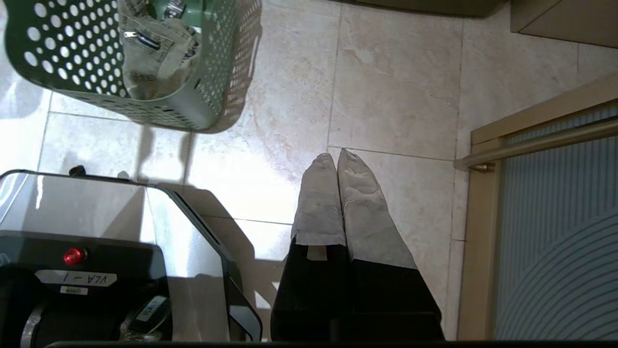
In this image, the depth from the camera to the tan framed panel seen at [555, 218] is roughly 54.0 centimetres.
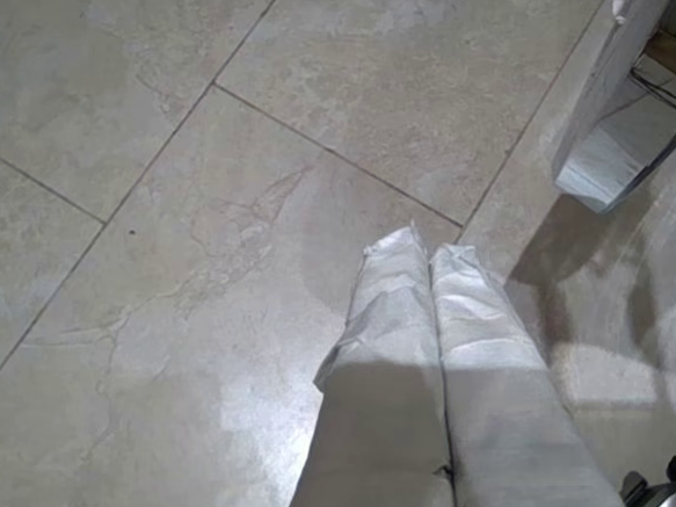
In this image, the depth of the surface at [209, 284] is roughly 80.8 centimetres.
